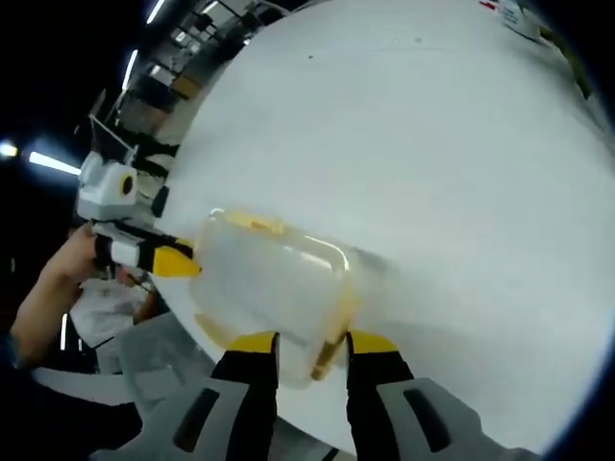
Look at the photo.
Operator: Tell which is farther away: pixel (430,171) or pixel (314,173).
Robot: pixel (314,173)
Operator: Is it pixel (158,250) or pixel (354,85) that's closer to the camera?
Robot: pixel (158,250)
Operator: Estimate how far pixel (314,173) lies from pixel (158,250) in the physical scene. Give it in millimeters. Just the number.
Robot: 191
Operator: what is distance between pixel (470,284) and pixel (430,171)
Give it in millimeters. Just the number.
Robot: 112
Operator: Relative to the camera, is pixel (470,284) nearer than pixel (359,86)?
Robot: yes
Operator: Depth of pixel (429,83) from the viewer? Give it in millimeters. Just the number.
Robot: 174
